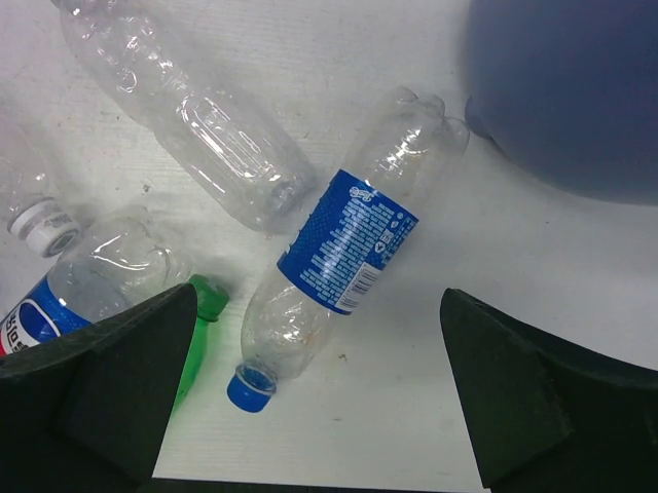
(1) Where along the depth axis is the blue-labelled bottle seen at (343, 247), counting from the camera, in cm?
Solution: ~24.0 centimetres.
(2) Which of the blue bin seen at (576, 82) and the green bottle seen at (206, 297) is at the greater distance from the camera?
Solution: The green bottle.
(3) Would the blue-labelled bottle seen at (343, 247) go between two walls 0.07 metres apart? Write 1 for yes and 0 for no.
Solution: 1
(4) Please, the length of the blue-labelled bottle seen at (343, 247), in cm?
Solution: ~25.3 centimetres.
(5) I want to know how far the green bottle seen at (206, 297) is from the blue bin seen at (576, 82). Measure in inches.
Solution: ~8.9 inches.
